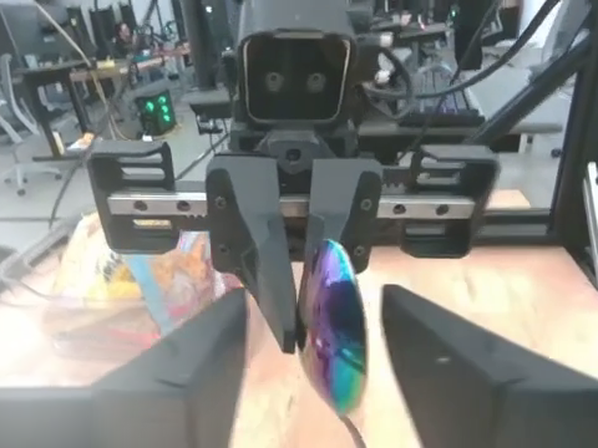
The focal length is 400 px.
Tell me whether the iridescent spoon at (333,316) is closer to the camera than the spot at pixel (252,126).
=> yes
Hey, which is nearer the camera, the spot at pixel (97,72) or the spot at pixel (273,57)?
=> the spot at pixel (273,57)
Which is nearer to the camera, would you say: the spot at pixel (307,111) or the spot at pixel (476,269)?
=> the spot at pixel (307,111)
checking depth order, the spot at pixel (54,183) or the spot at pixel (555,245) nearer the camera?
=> the spot at pixel (555,245)
